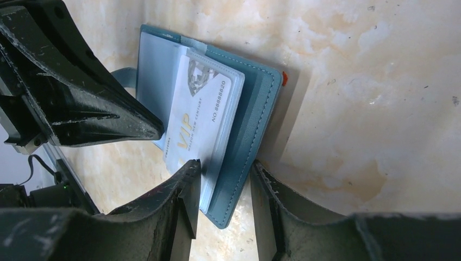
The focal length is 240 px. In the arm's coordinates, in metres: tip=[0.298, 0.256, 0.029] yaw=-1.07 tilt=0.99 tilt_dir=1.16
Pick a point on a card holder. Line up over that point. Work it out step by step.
Card holder: pixel (263, 77)
Spot straight below the gripper: (224, 164)
Offset right in the image ≈ 0.027 m
Offset up in the image ≈ 0.053 m
Image right, in the arm's axes = (cos(yaw), sin(yaw)) = (cos(-1.07), sin(-1.07)) = (0.480, -0.877)
Image up, in the arm's axes = (-sin(yaw), cos(yaw)) = (0.877, 0.480)
Move = offset right × image right + offset up × image up = 0.027 × (0.480, -0.877) + 0.053 × (0.877, 0.480) = (0.059, 0.002) m
Goal = tip + move = (0.298, 0.256) + (0.059, 0.002) = (0.357, 0.258) m
Length of the move = √(0.059² + 0.002²) = 0.059 m
Lined up already (within 0.02 m)? 0.059 ≥ 0.02, so no
